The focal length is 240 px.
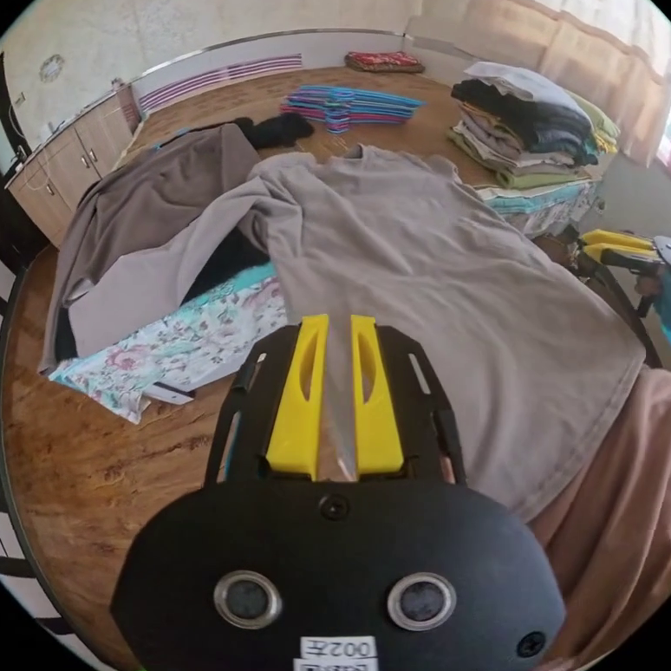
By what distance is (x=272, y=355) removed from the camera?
96 millimetres

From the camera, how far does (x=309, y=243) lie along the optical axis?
33.7 cm

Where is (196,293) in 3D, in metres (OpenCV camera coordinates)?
(-0.230, -0.065, 0.363)

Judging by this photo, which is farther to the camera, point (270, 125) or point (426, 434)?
point (270, 125)

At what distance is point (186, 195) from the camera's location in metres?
0.414

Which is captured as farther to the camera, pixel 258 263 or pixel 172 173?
pixel 172 173

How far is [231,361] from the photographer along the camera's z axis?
0.625 metres

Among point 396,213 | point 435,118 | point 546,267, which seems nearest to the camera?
point 546,267

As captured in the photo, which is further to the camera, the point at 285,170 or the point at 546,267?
the point at 285,170

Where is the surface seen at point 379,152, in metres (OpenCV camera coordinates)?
(0.095, -0.401, 0.438)

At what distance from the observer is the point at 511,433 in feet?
0.549

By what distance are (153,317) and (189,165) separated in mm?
437

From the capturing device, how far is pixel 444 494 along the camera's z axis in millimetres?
49

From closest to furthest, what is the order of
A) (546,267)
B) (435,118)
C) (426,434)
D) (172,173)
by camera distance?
(426,434)
(546,267)
(172,173)
(435,118)

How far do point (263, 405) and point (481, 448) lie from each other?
0.605 feet

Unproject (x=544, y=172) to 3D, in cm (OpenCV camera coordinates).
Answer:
(65.8, -49.6, 47.6)

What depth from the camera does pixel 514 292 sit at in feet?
0.862

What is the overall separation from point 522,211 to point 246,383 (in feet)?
2.717

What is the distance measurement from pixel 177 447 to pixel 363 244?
3.115 feet

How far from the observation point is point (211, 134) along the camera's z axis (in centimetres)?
50.2

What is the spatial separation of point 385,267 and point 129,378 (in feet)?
2.010

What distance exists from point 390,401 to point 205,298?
38.9 centimetres

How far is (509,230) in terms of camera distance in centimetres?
33.4
